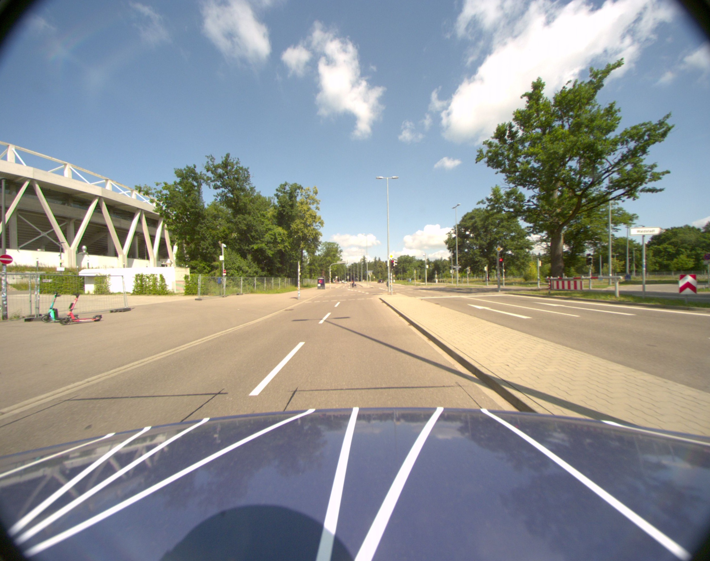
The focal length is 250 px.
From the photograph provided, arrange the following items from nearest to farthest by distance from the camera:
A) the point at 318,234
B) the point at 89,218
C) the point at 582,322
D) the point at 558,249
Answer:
the point at 582,322 < the point at 558,249 < the point at 318,234 < the point at 89,218

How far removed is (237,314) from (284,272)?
3885 cm

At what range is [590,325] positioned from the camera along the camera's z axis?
307 inches

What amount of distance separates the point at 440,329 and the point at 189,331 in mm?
8728

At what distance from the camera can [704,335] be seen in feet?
20.1

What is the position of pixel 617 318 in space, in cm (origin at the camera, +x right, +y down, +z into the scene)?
(904, 122, 863)

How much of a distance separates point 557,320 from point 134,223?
286 feet

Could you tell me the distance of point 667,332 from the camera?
21.7 feet

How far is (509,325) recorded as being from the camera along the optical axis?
8.29 metres

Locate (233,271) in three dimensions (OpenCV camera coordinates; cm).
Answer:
(-1533, -144, 3120)

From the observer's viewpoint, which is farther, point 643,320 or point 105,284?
point 105,284

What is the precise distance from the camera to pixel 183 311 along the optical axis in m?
14.7

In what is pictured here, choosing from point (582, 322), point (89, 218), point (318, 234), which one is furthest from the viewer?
point (89, 218)

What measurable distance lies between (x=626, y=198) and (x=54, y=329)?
116 ft

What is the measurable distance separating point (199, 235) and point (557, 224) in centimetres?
4488

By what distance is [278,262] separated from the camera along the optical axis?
4692 cm

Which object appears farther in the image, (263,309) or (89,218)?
(89,218)

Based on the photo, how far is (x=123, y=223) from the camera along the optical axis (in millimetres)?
67319

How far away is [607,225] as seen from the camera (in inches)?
1270

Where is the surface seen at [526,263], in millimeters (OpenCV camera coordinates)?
(42522, -4827, 62164)

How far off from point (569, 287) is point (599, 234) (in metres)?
25.7

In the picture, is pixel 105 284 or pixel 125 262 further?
pixel 125 262

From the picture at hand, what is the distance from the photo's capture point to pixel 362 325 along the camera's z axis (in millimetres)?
9482
